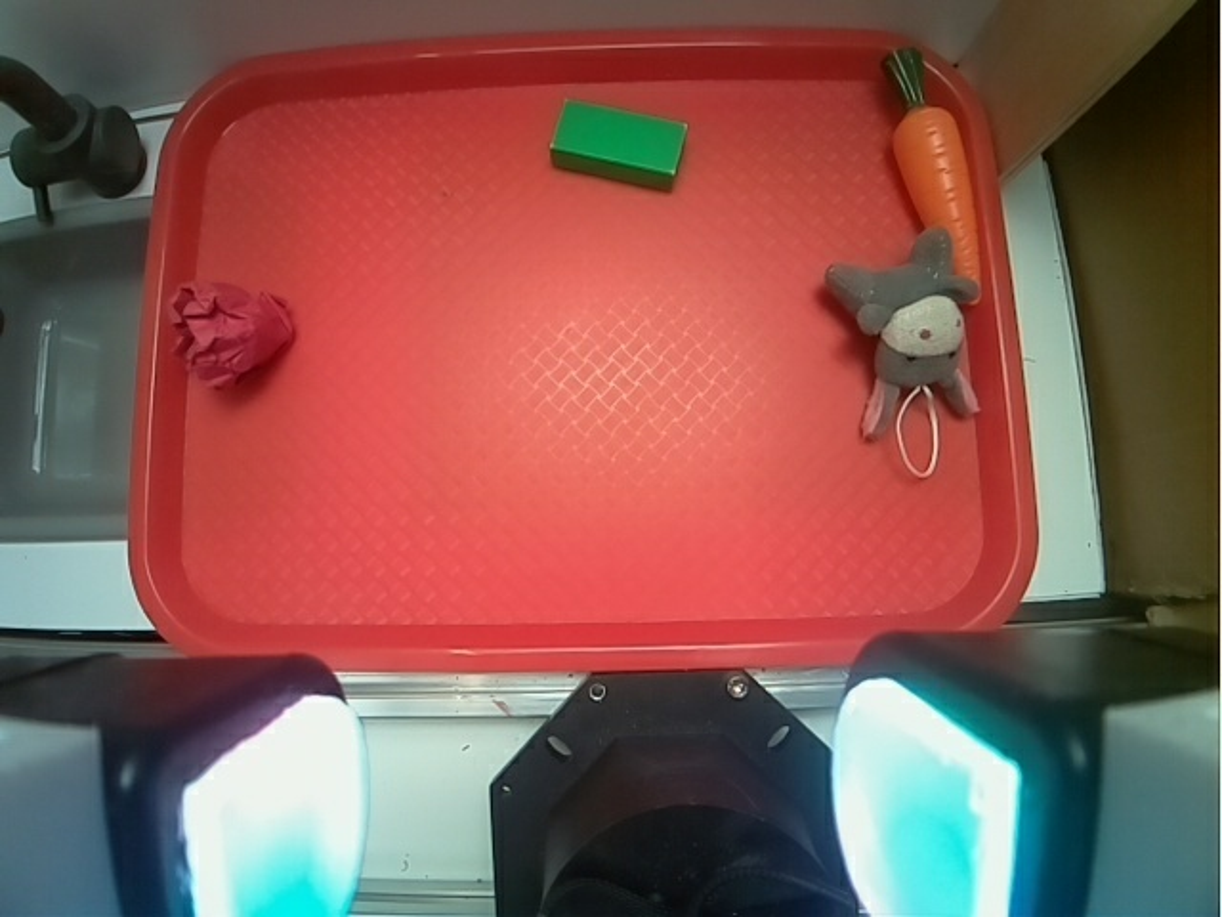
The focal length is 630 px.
[request] The block length? No need to be exact. Write numbers in words.
[reply] Six centimetres
[request] What's the minimum gripper opening that fits around the block? No need to be exact. Write numbers in words.
[reply] Three centimetres
[request] Jaw opening for the paper? No need to be exact. Write numbers in words.
[reply] Five centimetres
